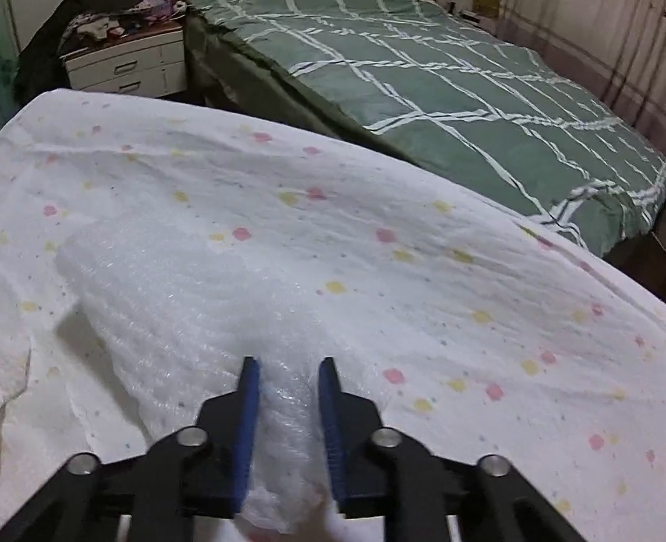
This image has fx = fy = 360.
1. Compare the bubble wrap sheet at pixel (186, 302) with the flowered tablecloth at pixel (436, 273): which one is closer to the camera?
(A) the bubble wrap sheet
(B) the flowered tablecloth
A
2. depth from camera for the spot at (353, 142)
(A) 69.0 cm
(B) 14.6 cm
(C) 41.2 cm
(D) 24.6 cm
A
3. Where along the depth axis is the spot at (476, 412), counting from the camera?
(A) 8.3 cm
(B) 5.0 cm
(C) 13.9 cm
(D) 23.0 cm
C
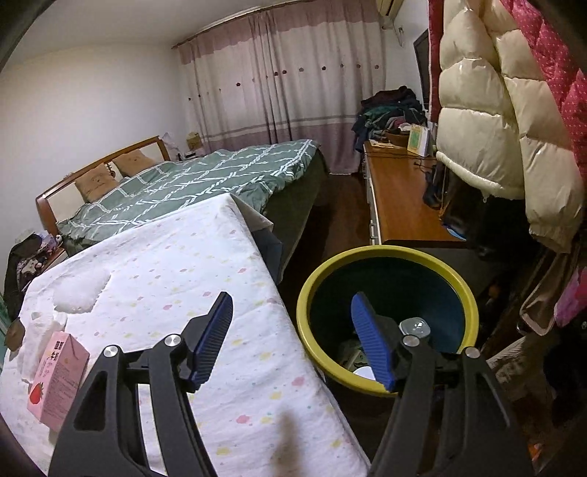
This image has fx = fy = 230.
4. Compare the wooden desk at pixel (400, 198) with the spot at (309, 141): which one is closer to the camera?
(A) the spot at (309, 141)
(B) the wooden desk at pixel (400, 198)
B
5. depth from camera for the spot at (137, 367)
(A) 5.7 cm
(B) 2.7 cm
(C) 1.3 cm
A
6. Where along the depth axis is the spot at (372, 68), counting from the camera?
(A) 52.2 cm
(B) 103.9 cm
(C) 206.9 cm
C
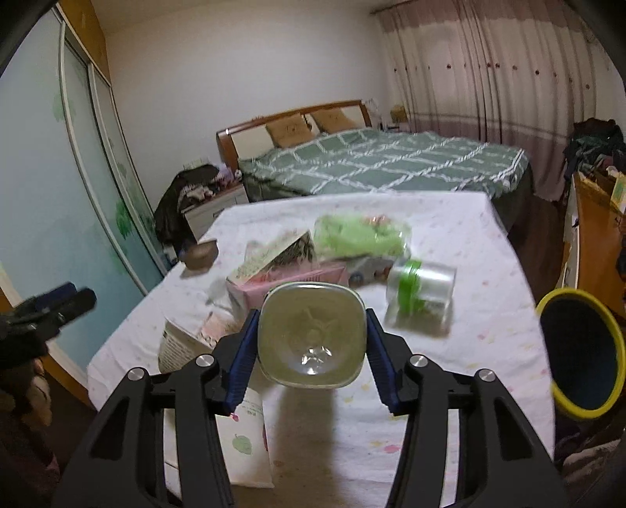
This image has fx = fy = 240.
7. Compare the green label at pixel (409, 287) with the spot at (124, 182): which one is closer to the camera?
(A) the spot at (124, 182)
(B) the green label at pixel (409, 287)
B
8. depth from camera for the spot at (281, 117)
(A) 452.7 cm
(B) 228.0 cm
B
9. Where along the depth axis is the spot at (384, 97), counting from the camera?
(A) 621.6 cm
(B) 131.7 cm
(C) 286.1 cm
C
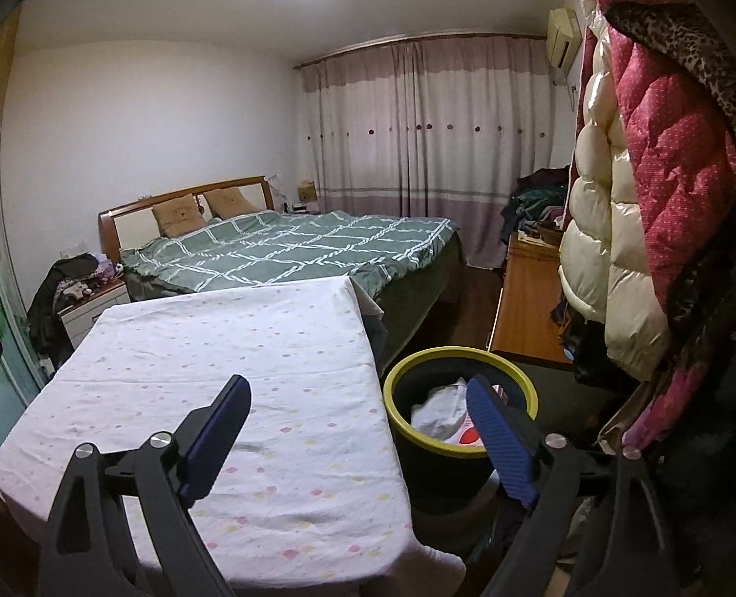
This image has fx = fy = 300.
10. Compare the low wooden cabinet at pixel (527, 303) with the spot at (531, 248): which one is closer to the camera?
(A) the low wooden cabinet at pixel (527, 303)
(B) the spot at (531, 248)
A
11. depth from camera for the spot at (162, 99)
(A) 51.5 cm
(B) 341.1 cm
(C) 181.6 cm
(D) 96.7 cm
C
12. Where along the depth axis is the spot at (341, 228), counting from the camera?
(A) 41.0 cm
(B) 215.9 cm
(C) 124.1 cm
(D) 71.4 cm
B
